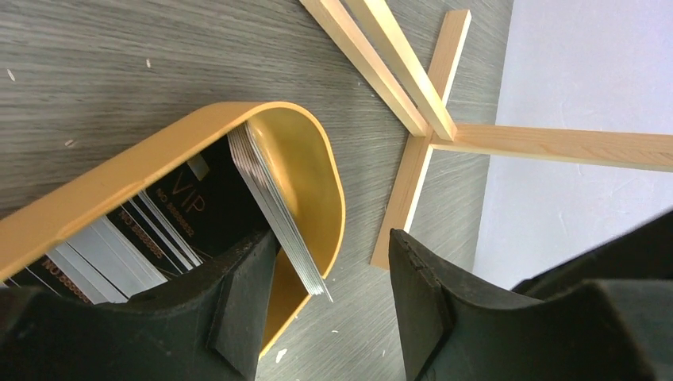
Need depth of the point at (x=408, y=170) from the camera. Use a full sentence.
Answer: The camera depth at the point at (x=408, y=170) is 32.3 centimeters.
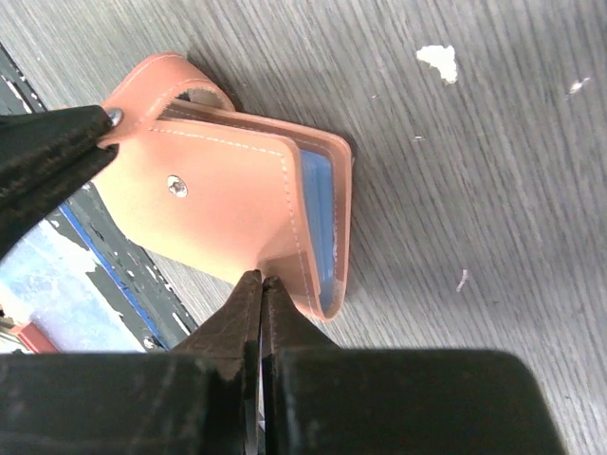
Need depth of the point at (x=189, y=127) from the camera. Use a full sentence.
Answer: The camera depth at the point at (x=189, y=127) is 12.4 centimeters.
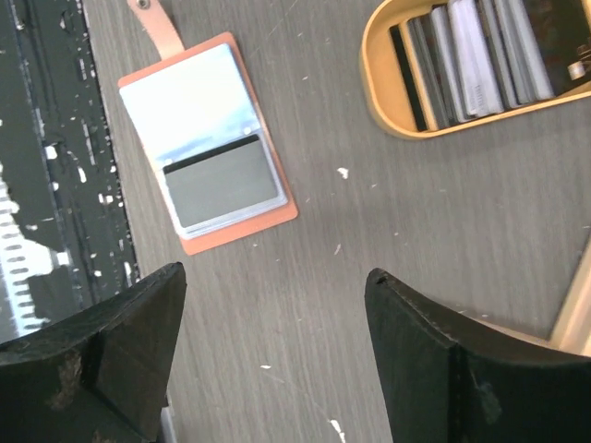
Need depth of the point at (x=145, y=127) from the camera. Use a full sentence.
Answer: The camera depth at the point at (x=145, y=127) is 32.0 centimeters.
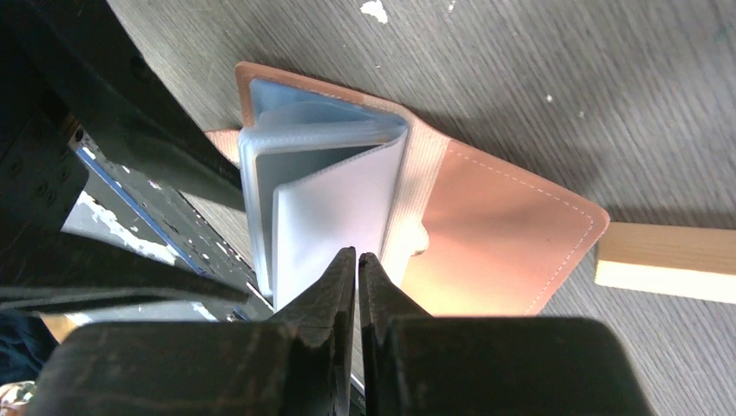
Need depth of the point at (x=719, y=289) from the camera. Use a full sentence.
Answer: The camera depth at the point at (x=719, y=289) is 11.7 centimeters.
